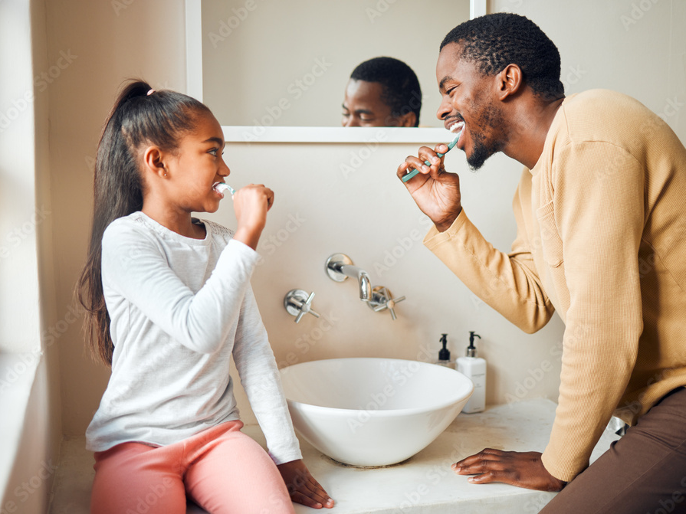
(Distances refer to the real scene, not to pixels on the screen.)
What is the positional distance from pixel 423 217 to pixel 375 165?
0.63ft

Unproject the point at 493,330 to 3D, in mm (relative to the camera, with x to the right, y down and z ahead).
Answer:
(416, 203, 1683)

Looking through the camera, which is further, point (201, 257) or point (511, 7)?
point (511, 7)

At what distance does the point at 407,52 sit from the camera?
5.04 feet

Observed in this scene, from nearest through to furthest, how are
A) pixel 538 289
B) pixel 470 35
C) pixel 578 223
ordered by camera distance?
pixel 578 223
pixel 470 35
pixel 538 289

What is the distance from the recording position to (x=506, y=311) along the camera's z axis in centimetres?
149

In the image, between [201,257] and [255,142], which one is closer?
[201,257]

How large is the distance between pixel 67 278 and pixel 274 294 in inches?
18.9

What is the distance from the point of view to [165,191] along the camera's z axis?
1132 mm

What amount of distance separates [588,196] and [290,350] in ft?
2.67

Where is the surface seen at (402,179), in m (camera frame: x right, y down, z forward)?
(0.14, -0.18, 1.45)

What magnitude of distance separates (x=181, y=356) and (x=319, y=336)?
51 cm

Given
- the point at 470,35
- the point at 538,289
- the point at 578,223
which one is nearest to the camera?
the point at 578,223

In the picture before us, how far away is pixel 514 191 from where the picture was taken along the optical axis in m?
1.66

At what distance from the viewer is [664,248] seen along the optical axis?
108cm

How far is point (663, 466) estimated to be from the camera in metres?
1.03

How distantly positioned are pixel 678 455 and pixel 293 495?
0.67 m

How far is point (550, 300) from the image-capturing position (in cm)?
142

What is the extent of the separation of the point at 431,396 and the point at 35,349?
86 centimetres

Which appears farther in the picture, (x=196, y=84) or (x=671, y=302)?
(x=196, y=84)

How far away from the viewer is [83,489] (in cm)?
118

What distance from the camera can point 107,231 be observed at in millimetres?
1083

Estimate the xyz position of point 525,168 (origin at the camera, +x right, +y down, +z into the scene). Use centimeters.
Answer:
(43, -21, 143)
